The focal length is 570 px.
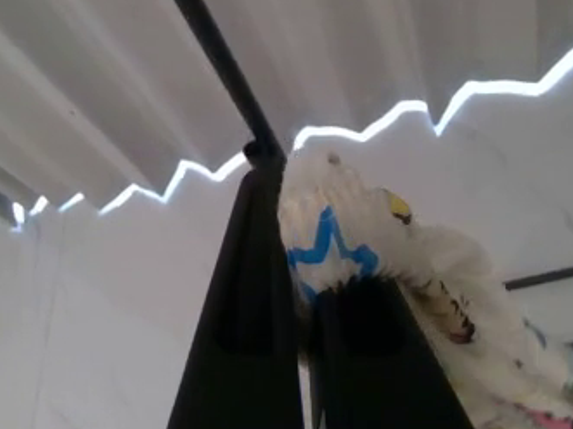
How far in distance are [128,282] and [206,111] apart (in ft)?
1.65

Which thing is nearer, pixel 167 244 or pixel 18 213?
pixel 167 244

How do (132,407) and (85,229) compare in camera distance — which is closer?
(132,407)

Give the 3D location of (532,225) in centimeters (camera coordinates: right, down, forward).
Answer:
(52.2, 2.3, 124.2)

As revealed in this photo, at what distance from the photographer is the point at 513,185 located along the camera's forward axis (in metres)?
1.29

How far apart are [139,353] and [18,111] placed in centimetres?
66.9

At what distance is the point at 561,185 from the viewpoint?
1.26 meters

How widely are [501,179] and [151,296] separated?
898 mm

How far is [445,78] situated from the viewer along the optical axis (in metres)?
1.36

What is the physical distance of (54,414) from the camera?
4.512 ft

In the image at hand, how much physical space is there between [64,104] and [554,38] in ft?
3.76

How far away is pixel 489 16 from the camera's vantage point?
1.24 meters

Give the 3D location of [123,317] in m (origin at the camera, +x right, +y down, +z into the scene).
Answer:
(-0.424, 0.269, 1.443)

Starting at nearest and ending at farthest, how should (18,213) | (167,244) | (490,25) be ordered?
(490,25) < (167,244) < (18,213)

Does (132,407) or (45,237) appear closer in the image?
(132,407)

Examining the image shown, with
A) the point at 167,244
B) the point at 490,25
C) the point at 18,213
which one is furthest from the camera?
the point at 18,213

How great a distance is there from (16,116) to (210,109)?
0.48 metres

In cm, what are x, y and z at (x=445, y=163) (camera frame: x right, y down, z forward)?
(37.8, -12.3, 136.9)

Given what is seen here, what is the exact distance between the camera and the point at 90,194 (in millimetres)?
1600

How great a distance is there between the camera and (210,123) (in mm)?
1431

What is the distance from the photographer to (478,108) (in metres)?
1.41

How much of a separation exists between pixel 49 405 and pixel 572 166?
4.476 feet

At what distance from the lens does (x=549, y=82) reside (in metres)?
1.37
